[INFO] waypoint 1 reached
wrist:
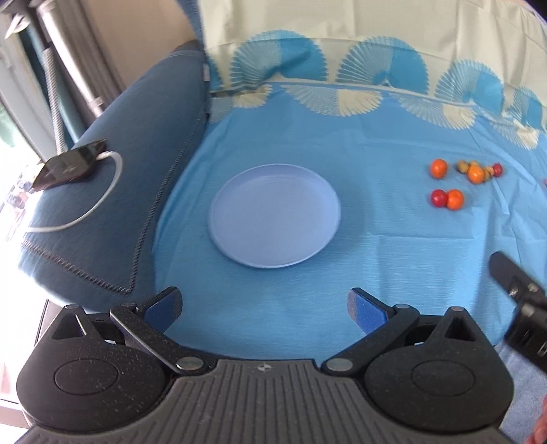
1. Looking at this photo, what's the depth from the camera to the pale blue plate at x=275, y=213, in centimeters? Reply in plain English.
Its depth is about 39.5 centimetres.
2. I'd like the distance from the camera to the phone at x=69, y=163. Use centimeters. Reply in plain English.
Around 29.4 centimetres.
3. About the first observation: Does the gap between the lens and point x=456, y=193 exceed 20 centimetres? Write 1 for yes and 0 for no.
1
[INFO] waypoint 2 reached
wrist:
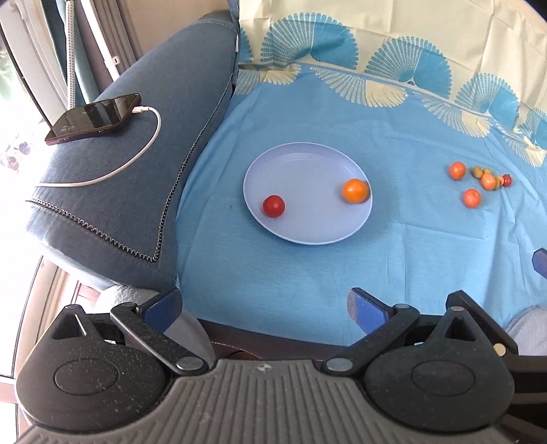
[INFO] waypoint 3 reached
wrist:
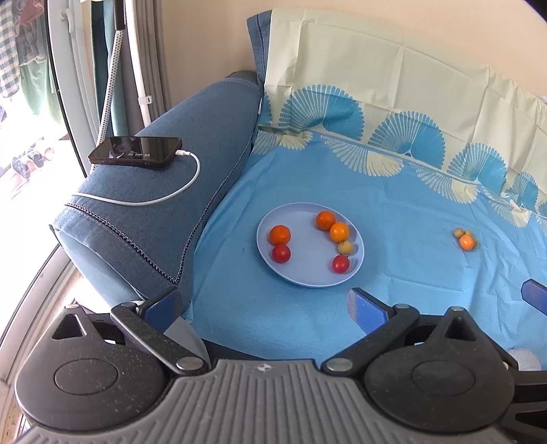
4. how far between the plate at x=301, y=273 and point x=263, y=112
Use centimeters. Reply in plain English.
It comes to 50.9 centimetres.
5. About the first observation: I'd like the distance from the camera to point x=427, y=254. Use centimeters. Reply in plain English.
The camera is 32.4 centimetres from point x=427, y=254.
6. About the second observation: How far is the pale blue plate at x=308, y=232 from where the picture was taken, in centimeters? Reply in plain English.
Close to 35.4 centimetres.
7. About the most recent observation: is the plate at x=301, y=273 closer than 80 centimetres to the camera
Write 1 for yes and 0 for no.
1
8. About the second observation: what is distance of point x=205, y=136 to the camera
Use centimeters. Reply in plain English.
About 44.3 centimetres.
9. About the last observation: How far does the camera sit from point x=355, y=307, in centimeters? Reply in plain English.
Approximately 12.7 centimetres.
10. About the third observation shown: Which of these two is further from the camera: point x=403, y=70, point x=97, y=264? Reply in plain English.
Point x=403, y=70 is the more distant one.
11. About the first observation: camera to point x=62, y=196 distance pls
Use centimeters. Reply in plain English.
I'd say 26.9 centimetres.
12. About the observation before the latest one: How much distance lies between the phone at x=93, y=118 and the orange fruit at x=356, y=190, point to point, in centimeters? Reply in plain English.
Around 38.9 centimetres.
